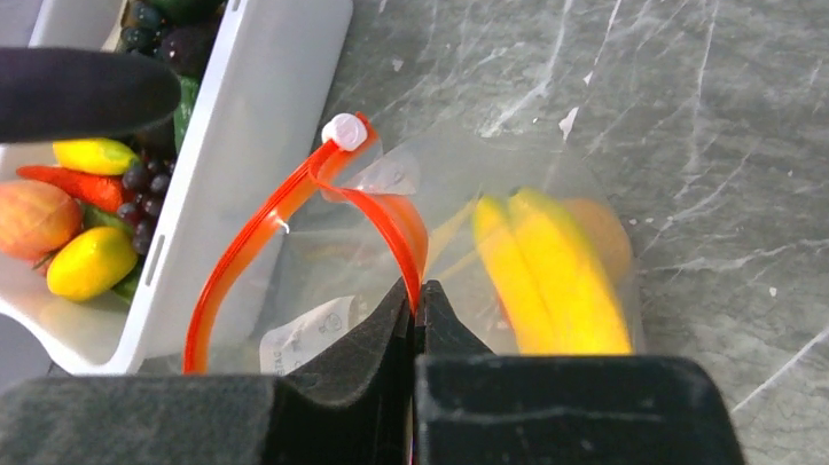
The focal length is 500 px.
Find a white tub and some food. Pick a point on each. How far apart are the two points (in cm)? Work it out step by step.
White tub: pixel (288, 6), depth ≈ 40.9 cm
Food: pixel (29, 210), depth ≈ 44.8 cm
Offset across the image ≈ 30.0 cm
Depth offset = 44.8 − 40.9 = 3.9 cm
Distance = √(offset across the image² + depth offset²) = √(30.0² + 3.9²) = 30.3 cm
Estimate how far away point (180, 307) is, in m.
0.387
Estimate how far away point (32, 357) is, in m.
0.628
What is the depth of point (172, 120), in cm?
44.6
